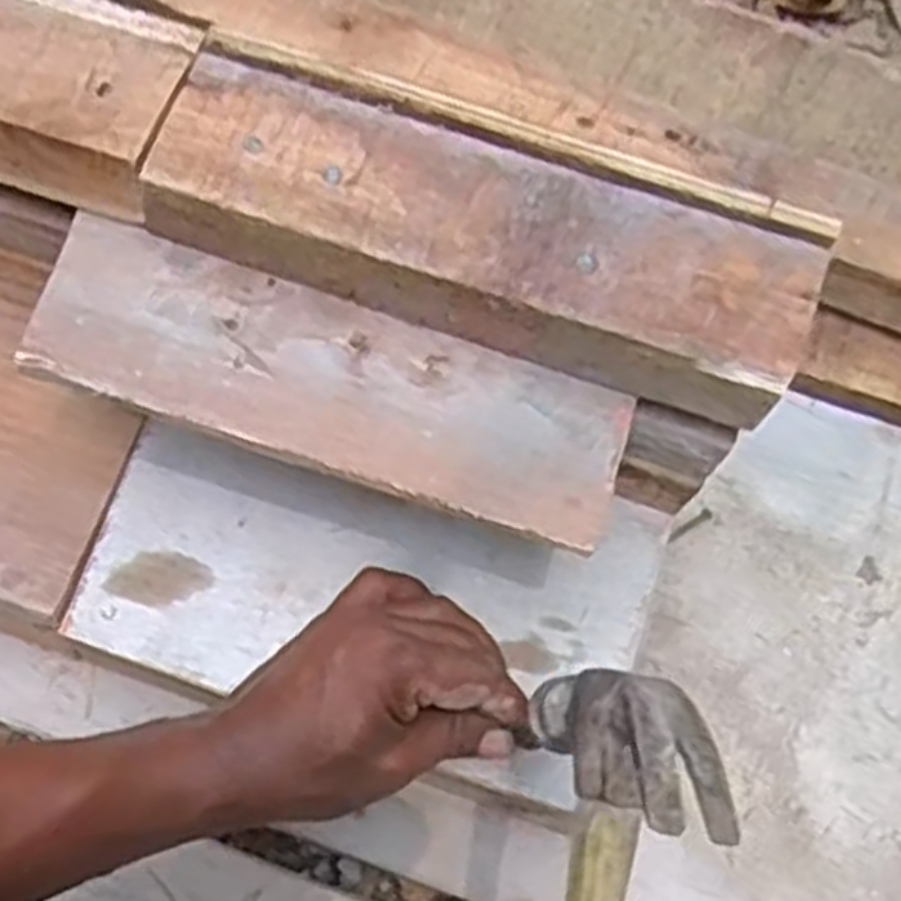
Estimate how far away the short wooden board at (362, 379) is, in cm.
42.7
